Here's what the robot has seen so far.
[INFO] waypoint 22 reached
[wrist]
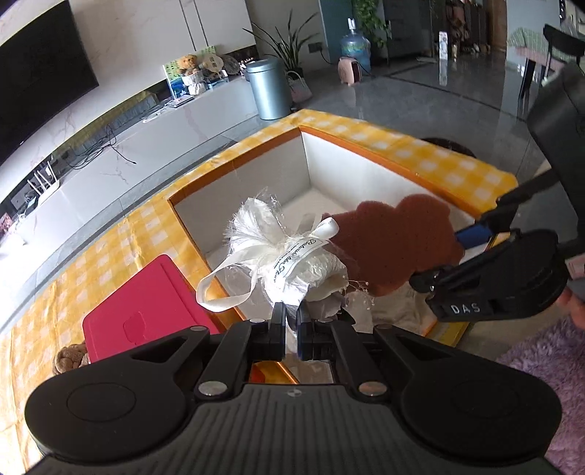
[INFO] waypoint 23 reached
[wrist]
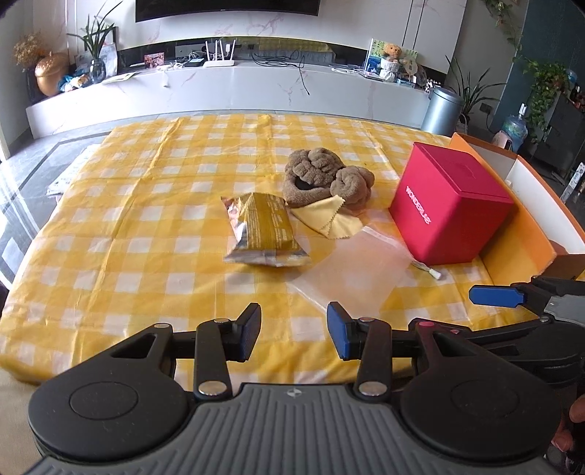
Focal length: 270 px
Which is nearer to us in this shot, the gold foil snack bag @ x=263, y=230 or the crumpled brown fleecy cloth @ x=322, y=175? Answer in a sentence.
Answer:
Between the gold foil snack bag @ x=263, y=230 and the crumpled brown fleecy cloth @ x=322, y=175, the one that comes first in depth is the gold foil snack bag.
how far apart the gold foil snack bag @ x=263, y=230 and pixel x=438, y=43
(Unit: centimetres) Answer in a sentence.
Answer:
The distance of the gold foil snack bag @ x=263, y=230 from pixel x=438, y=43 is about 229.5 centimetres.
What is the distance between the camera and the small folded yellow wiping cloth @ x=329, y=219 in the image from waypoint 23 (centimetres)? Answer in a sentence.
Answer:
The range from the camera to the small folded yellow wiping cloth @ x=329, y=219 in the image from waypoint 23 is 36.0 centimetres.
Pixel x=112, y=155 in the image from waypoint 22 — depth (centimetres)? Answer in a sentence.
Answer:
The distance between the camera and pixel x=112, y=155 in the image from waypoint 22 comes out to 128.3 centimetres.
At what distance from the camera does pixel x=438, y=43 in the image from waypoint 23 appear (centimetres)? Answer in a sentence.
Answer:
The estimated depth of pixel x=438, y=43 in the image from waypoint 23 from the camera is 148.9 centimetres.
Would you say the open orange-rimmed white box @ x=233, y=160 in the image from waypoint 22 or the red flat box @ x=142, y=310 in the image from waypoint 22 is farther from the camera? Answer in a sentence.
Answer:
Of the open orange-rimmed white box @ x=233, y=160 in the image from waypoint 22 and the red flat box @ x=142, y=310 in the image from waypoint 22, the one farther from the camera is the open orange-rimmed white box.
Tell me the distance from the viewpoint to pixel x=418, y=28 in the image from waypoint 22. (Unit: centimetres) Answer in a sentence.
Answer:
The distance from the camera to pixel x=418, y=28 in the image from waypoint 22 is 218.8 centimetres.
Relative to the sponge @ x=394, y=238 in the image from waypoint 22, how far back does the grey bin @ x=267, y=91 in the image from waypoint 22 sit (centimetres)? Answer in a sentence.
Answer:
Taking the sponge @ x=394, y=238 in the image from waypoint 22 as the reference, the grey bin @ x=267, y=91 in the image from waypoint 22 is farther away by 132.4 centimetres.
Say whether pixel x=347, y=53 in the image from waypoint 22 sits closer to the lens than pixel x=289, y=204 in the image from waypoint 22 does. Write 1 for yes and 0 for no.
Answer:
0
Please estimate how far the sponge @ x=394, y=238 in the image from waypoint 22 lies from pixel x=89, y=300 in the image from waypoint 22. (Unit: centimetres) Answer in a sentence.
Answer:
The estimated distance from pixel x=89, y=300 in the image from waypoint 22 to the sponge @ x=394, y=238 in the image from waypoint 22 is 46.1 centimetres.
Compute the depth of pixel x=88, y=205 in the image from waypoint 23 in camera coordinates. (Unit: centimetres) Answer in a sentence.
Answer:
The distance from the camera to pixel x=88, y=205 in the image from waypoint 23 is 33.7 centimetres.
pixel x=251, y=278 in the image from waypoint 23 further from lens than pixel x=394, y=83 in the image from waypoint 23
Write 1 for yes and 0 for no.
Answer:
0
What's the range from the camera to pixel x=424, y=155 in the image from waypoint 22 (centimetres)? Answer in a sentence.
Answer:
Pixel x=424, y=155 in the image from waypoint 22 lies at roughly 44.1 centimetres from the camera.
